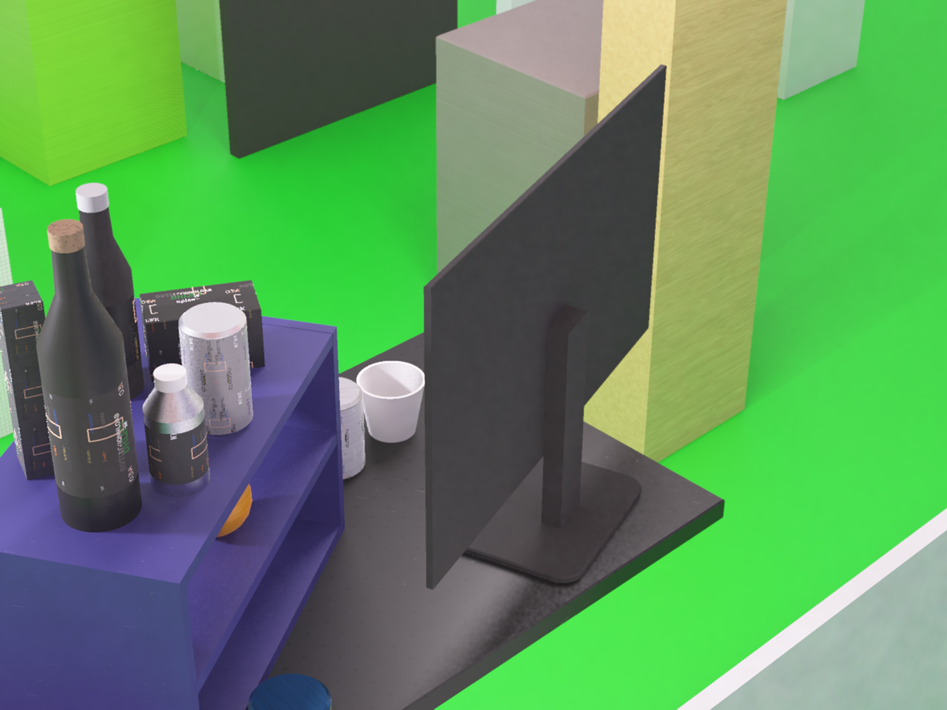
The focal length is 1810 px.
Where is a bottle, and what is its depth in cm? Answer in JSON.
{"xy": [175, 435], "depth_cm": 168.8}
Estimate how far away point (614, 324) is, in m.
2.20
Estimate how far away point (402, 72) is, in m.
5.05
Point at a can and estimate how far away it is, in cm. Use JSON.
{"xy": [218, 364], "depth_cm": 176.2}
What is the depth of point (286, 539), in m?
2.10
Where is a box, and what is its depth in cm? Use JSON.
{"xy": [25, 375], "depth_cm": 168.9}
